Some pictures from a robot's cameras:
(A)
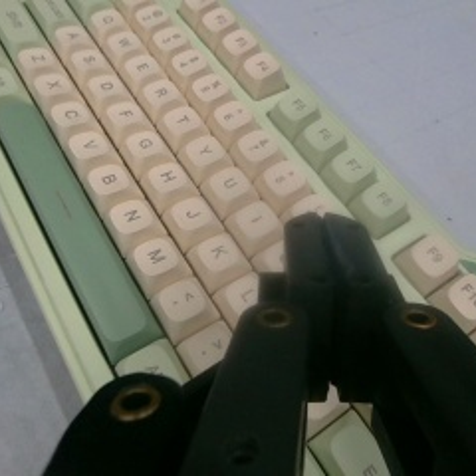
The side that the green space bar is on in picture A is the left.
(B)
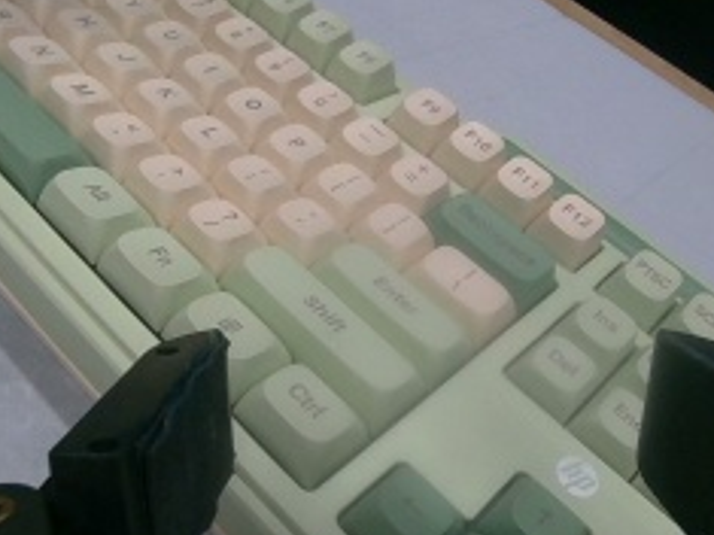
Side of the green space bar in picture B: left.
